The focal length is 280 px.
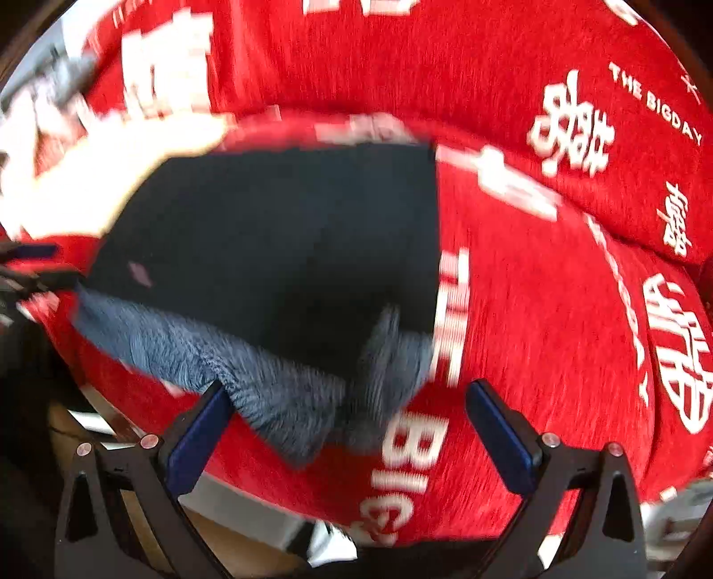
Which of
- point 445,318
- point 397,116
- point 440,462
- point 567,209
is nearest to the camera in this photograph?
point 440,462

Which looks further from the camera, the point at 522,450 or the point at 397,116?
the point at 397,116

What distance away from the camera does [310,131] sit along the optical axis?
0.36m

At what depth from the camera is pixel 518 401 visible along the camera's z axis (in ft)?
0.52

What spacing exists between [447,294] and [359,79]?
0.40m

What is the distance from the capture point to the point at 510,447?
0.07m

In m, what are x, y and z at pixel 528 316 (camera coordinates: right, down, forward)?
(0.144, 0.011, 0.189)

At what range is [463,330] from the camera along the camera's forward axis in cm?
18.3

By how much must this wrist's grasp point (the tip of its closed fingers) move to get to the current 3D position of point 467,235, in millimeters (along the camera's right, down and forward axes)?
(106, -98, 100)

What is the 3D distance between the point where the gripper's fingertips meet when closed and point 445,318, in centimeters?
9.1

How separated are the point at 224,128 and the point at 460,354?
52.6cm

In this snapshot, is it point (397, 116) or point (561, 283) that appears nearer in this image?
point (561, 283)

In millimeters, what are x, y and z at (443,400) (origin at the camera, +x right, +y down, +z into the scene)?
(60, 62, 162)

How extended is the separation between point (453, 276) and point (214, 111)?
0.61 meters

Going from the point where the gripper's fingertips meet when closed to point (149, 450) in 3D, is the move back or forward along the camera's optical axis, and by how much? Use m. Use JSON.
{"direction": "back", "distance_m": 0.075}

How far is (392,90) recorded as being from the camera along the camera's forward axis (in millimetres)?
346

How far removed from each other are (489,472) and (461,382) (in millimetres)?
68

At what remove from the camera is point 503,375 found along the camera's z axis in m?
0.17

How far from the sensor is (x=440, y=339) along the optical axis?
0.18 metres

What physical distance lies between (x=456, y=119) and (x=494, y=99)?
0.256 ft

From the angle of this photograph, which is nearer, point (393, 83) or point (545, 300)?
point (545, 300)

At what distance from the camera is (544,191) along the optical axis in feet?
1.04

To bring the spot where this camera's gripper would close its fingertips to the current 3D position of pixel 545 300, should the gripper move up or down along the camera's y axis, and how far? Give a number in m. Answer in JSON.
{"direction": "up", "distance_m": 0.038}

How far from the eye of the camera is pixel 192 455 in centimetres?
6.6

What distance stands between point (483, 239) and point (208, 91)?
0.62m

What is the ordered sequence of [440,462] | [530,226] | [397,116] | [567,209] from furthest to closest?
[397,116], [567,209], [530,226], [440,462]

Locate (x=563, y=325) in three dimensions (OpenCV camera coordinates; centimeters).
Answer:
(18.7, 2.0, 18.7)
